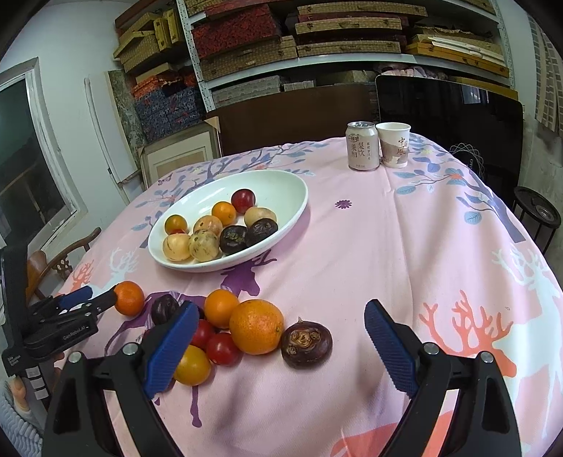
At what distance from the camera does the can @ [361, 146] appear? ~38.0 cm
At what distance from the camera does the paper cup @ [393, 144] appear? ~36.9 cm
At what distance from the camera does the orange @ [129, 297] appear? ~21.5 cm
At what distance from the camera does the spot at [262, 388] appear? ~14.6 cm
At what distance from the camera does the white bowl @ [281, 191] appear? ~36.9 cm
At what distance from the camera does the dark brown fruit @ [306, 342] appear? ~15.5 cm
